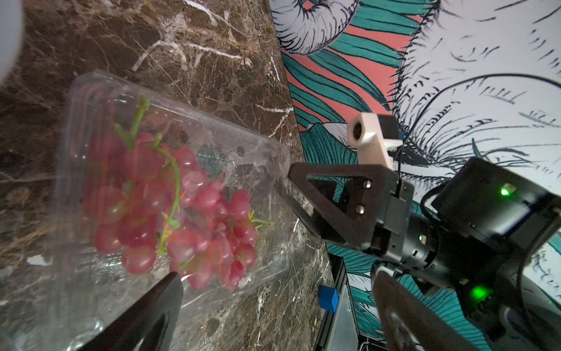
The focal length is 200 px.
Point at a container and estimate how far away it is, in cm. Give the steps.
Position in the image: (240, 157)
Opposite edges: (53, 208), (291, 224)
Span in pixels = sqrt((291 - 53)**2 + (224 - 208)**2) = 239 px
True span ~ 28.0 cm
Depth = focal length * true span / span in pixels = 200 * 28.0 / 239 = 23.4 cm
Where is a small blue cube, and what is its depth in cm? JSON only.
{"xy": [328, 296], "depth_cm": 40.9}
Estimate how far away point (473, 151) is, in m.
0.335
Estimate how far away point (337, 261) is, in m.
0.555
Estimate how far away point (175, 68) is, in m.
0.193
